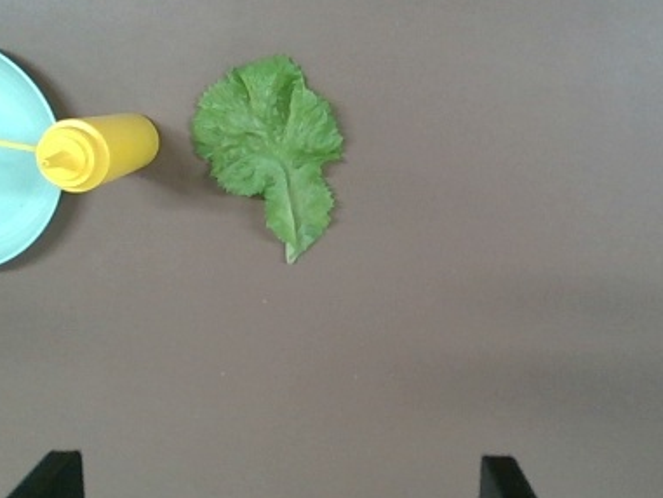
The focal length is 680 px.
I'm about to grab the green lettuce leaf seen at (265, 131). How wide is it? 5.7 inches
